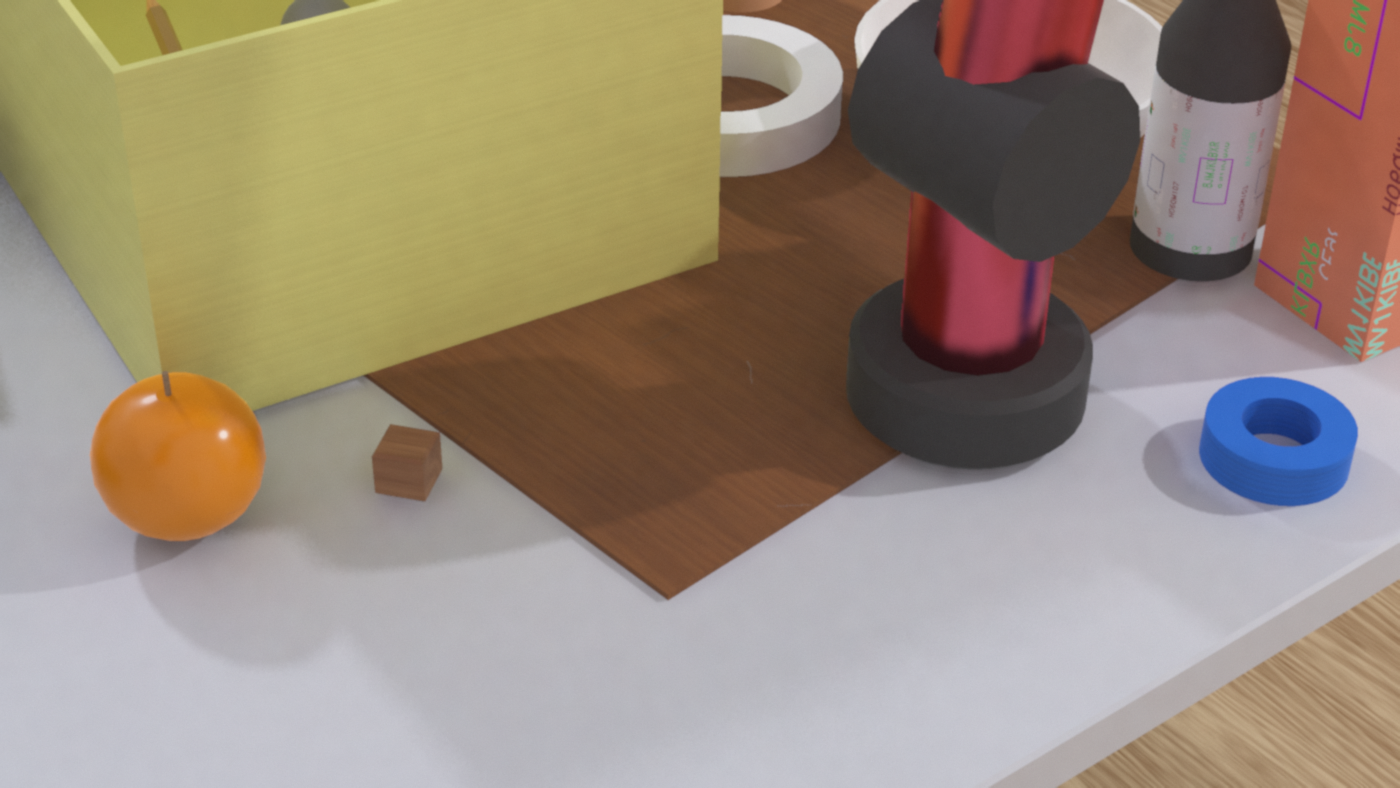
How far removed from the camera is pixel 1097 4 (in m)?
0.86

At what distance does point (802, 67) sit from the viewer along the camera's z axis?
115.6 centimetres

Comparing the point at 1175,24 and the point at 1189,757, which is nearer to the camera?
the point at 1175,24

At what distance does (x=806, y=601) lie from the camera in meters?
0.89

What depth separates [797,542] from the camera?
0.92m

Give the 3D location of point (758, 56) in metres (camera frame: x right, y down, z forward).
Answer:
(0.030, -0.171, 1.184)

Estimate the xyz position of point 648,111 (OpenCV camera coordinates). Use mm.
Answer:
(-22, -120, 995)

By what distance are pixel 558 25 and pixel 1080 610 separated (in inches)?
12.30

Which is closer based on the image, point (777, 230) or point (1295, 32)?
point (777, 230)

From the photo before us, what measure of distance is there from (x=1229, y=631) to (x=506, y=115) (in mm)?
353

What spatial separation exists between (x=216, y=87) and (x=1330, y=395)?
1.522ft

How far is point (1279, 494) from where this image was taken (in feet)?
3.06

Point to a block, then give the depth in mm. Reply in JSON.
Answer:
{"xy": [407, 462], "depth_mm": 920}

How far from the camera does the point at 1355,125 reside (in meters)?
0.97

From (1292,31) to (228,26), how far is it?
1570 mm

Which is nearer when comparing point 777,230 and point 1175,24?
point 1175,24

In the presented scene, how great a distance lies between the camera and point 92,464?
0.89 metres

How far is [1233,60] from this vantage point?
0.99 m
